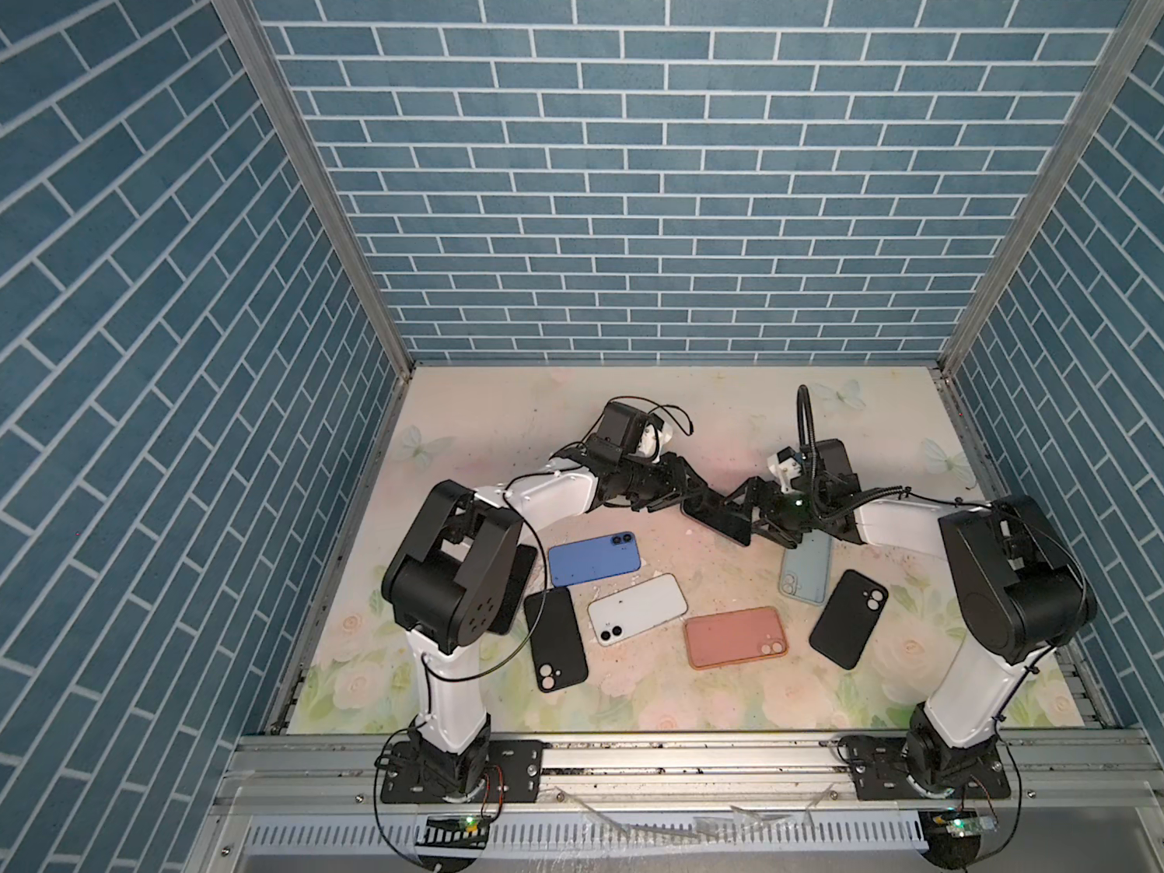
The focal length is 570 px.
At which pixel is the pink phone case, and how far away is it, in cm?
(728, 637), 87.1 cm
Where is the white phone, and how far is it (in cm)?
(650, 602), 90.2 cm
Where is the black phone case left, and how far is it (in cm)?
(557, 643), 85.9 cm
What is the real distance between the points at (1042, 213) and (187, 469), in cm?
132.1
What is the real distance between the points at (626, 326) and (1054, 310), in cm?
76.4
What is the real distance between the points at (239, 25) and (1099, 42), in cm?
117.9
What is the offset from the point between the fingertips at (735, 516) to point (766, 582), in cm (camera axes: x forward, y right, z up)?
-3.3, 4.6, -10.2
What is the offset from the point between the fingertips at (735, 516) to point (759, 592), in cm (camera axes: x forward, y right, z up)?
-4.6, 3.2, -11.4
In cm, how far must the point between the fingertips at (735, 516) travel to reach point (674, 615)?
19.1
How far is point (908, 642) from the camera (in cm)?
87.0
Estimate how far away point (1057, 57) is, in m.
0.818
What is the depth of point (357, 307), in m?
1.104
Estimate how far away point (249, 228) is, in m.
0.801
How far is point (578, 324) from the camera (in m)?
1.191
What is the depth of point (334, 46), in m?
0.802
